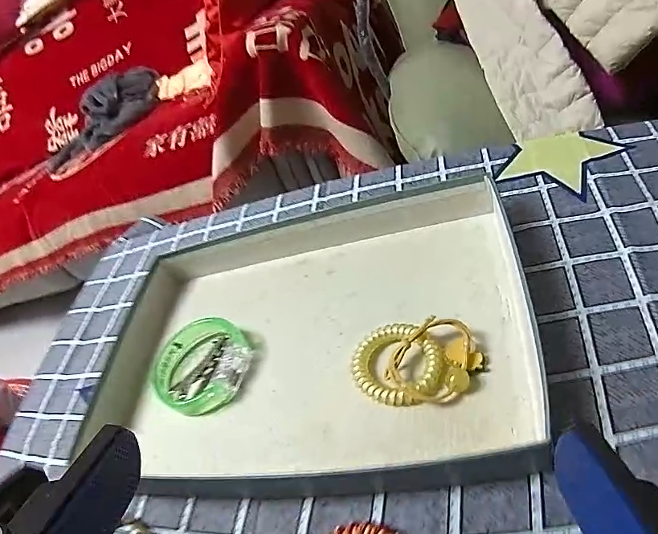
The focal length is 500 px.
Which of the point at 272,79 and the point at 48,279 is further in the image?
the point at 48,279

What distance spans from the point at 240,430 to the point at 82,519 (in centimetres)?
22.0

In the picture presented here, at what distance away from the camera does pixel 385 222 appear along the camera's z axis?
369 millimetres

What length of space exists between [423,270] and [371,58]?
579 mm

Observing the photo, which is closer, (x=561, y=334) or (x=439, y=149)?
(x=561, y=334)

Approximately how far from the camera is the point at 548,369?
0.804 feet

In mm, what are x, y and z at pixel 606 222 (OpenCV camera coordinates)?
(191, -33, 303)

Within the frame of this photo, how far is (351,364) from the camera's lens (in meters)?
0.297

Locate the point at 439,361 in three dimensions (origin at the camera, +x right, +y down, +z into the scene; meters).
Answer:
(0.060, 0.052, 0.264)

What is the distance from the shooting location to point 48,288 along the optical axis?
1.463 metres

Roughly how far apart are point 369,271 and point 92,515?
28.8cm

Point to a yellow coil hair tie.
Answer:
[399, 361]

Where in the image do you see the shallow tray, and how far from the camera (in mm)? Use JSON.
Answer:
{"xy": [341, 476], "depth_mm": 213}

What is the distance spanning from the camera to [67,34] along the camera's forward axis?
1.478 m

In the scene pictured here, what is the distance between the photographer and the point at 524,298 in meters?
0.252

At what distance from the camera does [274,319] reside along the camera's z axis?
1.155 feet

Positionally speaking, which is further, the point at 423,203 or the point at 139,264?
the point at 139,264

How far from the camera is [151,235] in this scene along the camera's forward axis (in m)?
0.526

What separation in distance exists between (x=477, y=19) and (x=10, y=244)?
4.633 feet
